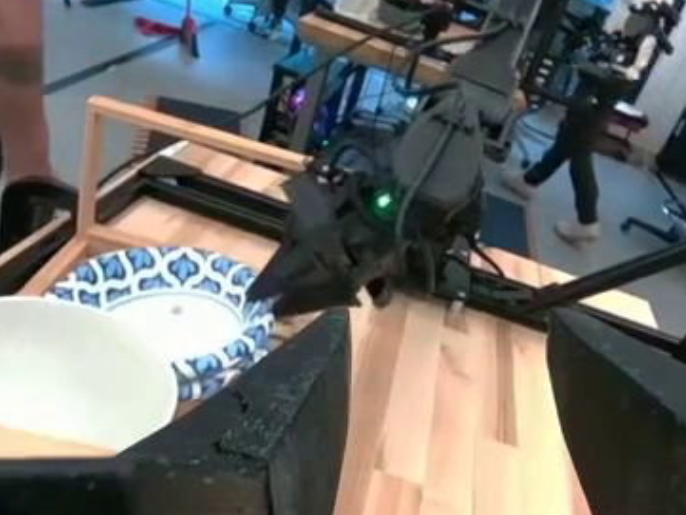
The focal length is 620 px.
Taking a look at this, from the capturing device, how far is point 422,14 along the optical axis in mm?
1934

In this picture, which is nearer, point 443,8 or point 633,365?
point 633,365

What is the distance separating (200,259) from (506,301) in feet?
1.289

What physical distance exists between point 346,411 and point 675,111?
544.3 cm

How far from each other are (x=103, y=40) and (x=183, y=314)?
11.896 feet

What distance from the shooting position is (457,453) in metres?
0.568

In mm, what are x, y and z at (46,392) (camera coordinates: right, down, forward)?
(-186, 85, 409)

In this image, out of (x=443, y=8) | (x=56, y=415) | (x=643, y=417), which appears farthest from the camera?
(x=443, y=8)

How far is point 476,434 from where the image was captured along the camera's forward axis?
1.954 feet

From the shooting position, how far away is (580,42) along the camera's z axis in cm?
238.8

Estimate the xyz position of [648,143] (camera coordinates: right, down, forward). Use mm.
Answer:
(2519, -937, 4814)

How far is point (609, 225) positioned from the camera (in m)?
3.514

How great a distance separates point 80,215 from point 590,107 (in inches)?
74.34

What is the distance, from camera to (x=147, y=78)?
333.6 cm

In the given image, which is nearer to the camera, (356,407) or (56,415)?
(56,415)

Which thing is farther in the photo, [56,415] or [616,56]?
[616,56]

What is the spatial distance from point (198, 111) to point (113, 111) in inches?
103.64

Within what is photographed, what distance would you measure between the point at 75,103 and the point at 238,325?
2.703 meters

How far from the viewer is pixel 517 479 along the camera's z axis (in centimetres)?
55.9

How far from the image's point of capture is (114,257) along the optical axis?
560 millimetres

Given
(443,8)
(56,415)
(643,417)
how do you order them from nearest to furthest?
(643,417) → (56,415) → (443,8)

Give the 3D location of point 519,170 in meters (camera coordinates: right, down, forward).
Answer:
(1.077, -0.531, 3.641)

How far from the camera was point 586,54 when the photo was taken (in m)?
2.076
